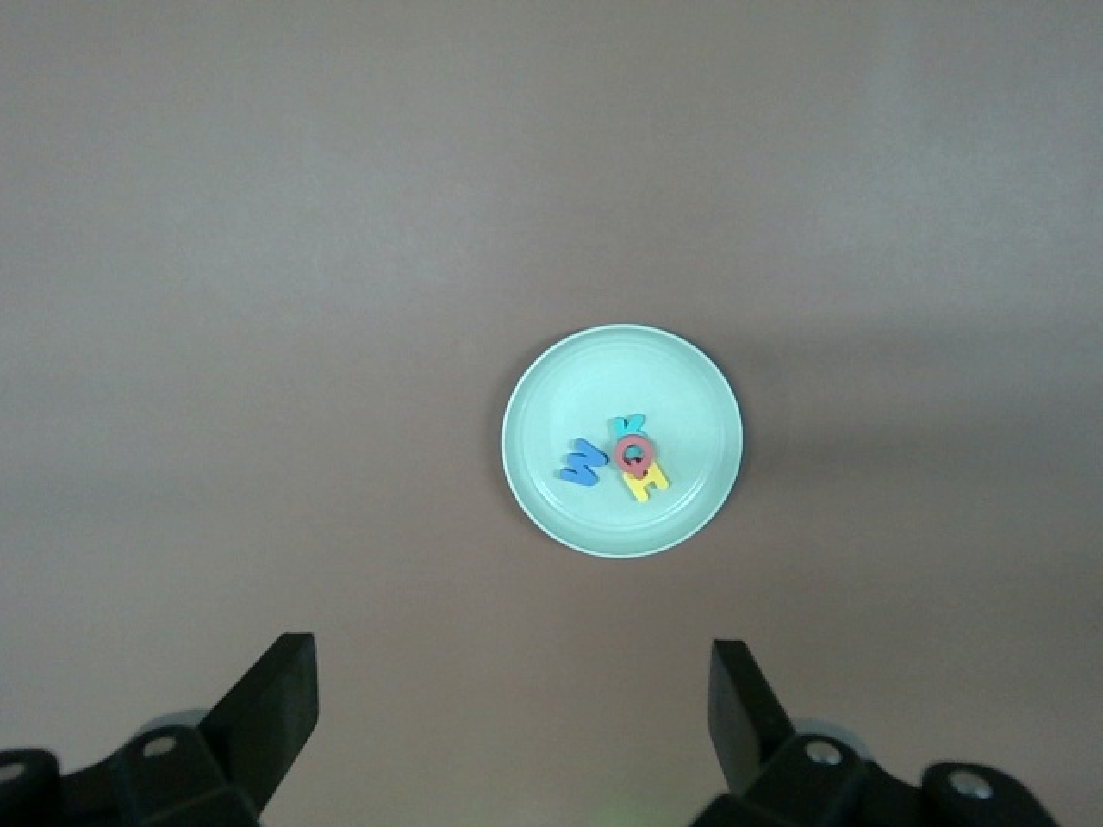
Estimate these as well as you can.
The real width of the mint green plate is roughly 7.9 in.
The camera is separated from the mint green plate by 22.3 in.
